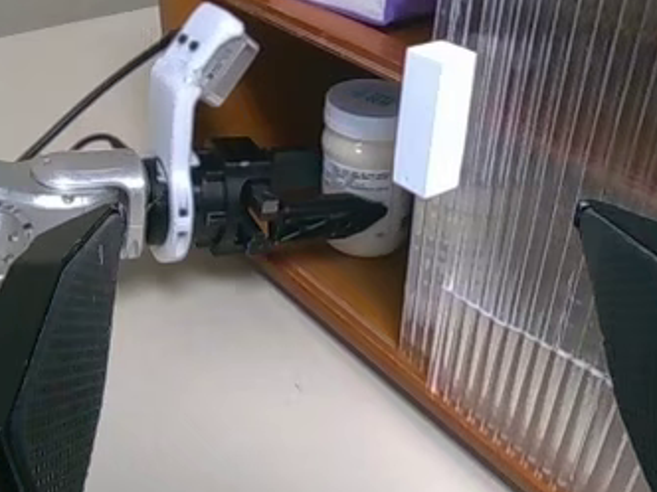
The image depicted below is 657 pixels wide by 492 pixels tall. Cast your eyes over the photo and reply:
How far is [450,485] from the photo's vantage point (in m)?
0.32

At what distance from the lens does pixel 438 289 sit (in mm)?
317

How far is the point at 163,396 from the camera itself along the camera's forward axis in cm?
35.4

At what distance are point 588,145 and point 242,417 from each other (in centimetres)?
19.0

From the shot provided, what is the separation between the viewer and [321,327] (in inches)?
15.54

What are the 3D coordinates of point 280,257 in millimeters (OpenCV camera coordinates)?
(-25, 6, 407)

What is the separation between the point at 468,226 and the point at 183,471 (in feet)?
0.50

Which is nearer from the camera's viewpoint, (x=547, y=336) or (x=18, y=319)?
(x=18, y=319)

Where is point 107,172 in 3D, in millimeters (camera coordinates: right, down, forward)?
(-100, -33, 347)

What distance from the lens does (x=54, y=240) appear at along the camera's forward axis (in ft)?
0.30

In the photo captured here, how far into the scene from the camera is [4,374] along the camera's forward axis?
0.07 meters

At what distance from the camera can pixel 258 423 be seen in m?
0.34

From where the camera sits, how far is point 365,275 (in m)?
0.40

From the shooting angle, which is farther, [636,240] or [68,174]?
[68,174]

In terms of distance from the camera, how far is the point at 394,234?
1.314 ft

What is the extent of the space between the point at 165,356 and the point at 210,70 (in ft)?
0.45

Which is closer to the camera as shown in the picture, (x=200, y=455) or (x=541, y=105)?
(x=541, y=105)

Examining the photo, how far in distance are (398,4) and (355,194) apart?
95 mm

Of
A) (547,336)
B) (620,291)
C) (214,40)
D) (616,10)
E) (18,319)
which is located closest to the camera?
(18,319)

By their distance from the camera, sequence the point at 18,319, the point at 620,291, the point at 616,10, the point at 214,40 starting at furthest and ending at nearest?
the point at 214,40 → the point at 616,10 → the point at 620,291 → the point at 18,319

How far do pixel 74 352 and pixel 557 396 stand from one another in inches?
9.08

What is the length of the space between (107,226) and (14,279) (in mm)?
20

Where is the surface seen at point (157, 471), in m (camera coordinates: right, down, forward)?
(-0.070, 0.091, 0.321)
